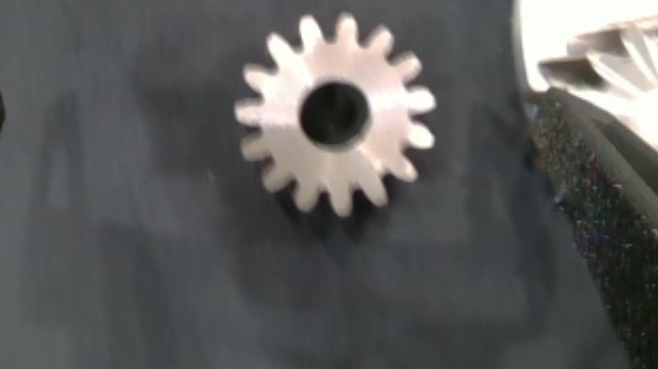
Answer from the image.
### What's the depth to the point at (85,102)? Use a full sentence.
The distance between the lens and the point at (85,102) is 164 mm.

### What's the length of the vector from the point at (474,346) to the point at (172,196)? Use a full sentence.
Measured point to point, the point at (474,346) and the point at (172,196) are 86 mm apart.

### Report the depth value at the point at (323,334). Use a full sentence.
The depth at the point at (323,334) is 182 mm.

### How much distance separates the camera from the point at (41,96)? Use a full sentence.
The distance from the camera to the point at (41,96) is 162 mm.

### Has the point at (172,196) got more than 300 mm of space between it and the camera?
no

### For this image, determine the depth of the point at (440,198). Use a full sentence.
The depth at the point at (440,198) is 180 mm.

### From this vantage point, how far off is the point at (37,96)? Use a full sentence.
Along the camera's viewing axis, the point at (37,96) is 162 mm out.

### Give the depth of the point at (474,346) relative to the camera. Use a full sentence.
The estimated depth of the point at (474,346) from the camera is 187 mm.

